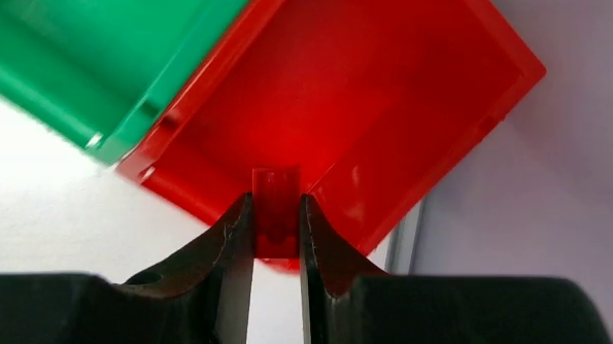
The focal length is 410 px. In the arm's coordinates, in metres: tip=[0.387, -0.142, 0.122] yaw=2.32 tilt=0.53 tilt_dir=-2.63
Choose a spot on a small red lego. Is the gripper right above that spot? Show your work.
Small red lego: pixel (276, 201)
Where the gripper would land: (277, 202)
Gap right in the picture ≈ -0.001 m
Gap up in the picture ≈ 0.005 m
Picture right, in the arm's axes = (cos(yaw), sin(yaw)) = (cos(2.32), sin(2.32)) = (-0.681, 0.732)
Picture up, in the arm's axes = (-sin(yaw), cos(yaw)) = (-0.732, -0.681)
Move = gap right × picture right + gap up × picture up = -0.001 × (-0.681, 0.732) + 0.005 × (-0.732, -0.681) = (-0.003, -0.004) m
New position = tip + move = (0.387, -0.142) + (-0.003, -0.004) = (0.384, -0.146) m
Distance to move = √((-0.003)² + (-0.004)²) = 0.005 m
Lined up (within 0.02 m)? 0.005 < 0.02, so yes
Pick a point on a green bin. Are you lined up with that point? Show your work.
Green bin: pixel (109, 21)
Where the gripper would land: (277, 202)
Gap right in the picture ≈ -0.080 m
Gap up in the picture ≈ 0.059 m
Picture right, in the arm's axes = (cos(yaw), sin(yaw)) = (cos(2.32), sin(2.32)) = (-0.681, 0.732)
Picture up, in the arm's axes = (-sin(yaw), cos(yaw)) = (-0.732, -0.681)
Move = gap right × picture right + gap up × picture up = -0.080 × (-0.681, 0.732) + 0.059 × (-0.732, -0.681) = (0.011, -0.099) m
New position = tip + move = (0.387, -0.142) + (0.011, -0.099) = (0.398, -0.241) m
Distance to move = √(0.011² + (-0.099)²) = 0.100 m
Lined up (within 0.02 m)? 0.100 ≥ 0.02, so no
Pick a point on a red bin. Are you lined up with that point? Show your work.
Red bin: pixel (366, 83)
Where the gripper would land: (277, 202)
Gap right in the picture ≈ 0.065 m
Gap up in the picture ≈ 0.021 m
Picture right, in the arm's axes = (cos(yaw), sin(yaw)) = (cos(2.32), sin(2.32)) = (-0.681, 0.732)
Picture up, in the arm's axes = (-sin(yaw), cos(yaw)) = (-0.732, -0.681)
Move = gap right × picture right + gap up × picture up = 0.065 × (-0.681, 0.732) + 0.021 × (-0.732, -0.681) = (-0.060, 0.033) m
New position = tip + move = (0.387, -0.142) + (-0.060, 0.033) = (0.327, -0.109) m
Distance to move = √((-0.060)² + 0.033²) = 0.068 m
Lined up (within 0.02 m)? 0.068 ≥ 0.02, so no
